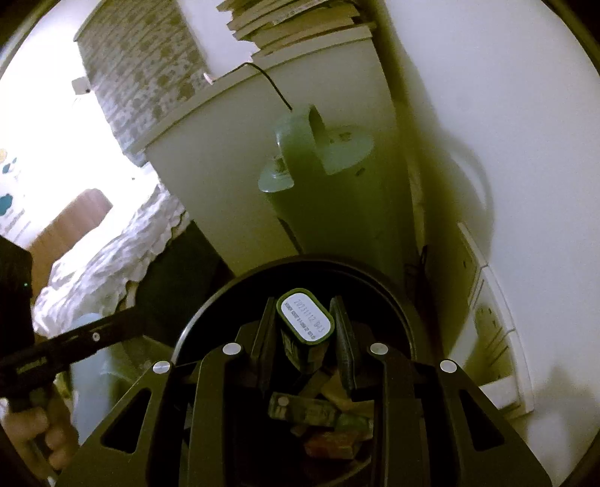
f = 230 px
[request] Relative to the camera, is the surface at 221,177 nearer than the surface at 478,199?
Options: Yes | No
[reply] No
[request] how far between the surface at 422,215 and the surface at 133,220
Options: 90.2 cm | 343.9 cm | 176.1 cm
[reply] 176.1 cm
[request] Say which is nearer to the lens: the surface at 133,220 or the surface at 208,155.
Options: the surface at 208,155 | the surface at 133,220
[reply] the surface at 208,155
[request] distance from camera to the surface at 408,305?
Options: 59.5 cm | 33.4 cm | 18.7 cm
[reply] 18.7 cm
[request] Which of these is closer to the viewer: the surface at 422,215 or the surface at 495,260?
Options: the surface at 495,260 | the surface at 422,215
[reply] the surface at 495,260
